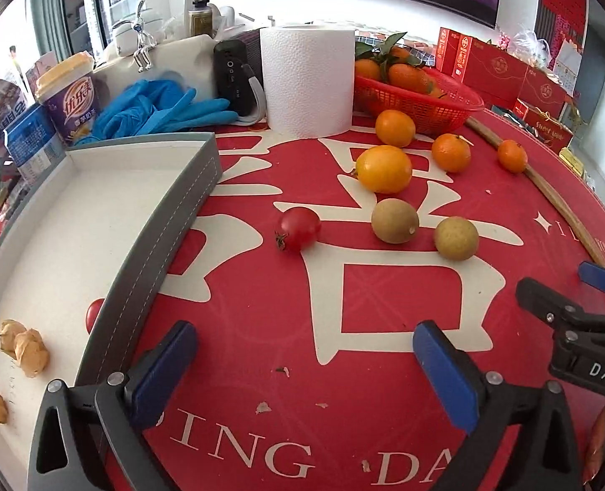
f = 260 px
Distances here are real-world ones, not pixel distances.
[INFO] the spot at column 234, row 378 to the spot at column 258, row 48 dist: 0.293 metres
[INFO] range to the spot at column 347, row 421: 0.088 metres
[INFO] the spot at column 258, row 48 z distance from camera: 0.212 metres
